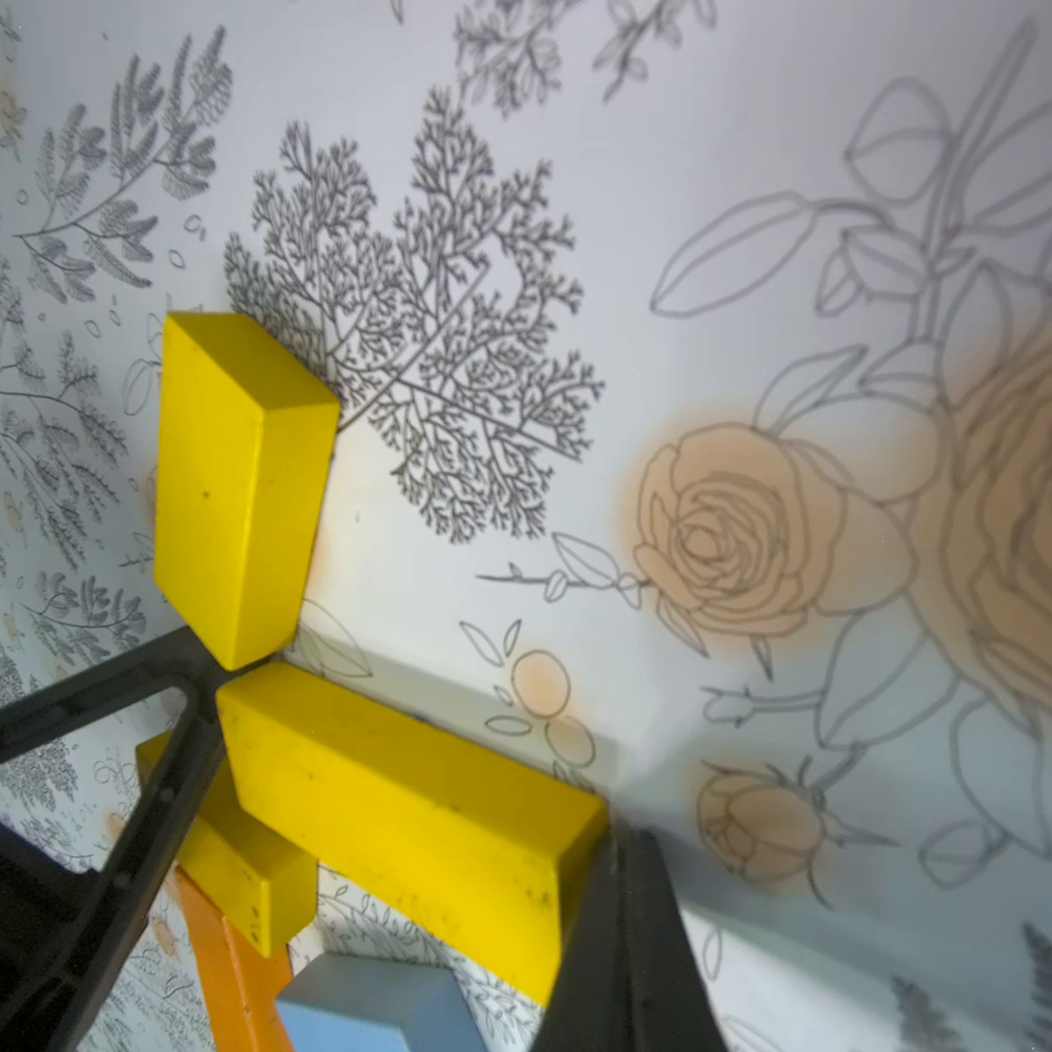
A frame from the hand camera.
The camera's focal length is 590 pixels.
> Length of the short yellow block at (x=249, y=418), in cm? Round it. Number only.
7
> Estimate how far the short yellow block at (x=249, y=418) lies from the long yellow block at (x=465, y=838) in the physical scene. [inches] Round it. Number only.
3
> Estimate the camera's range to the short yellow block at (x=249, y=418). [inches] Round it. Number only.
4
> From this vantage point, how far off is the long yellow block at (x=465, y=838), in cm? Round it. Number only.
10
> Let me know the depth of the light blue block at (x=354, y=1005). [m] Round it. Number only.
0.14
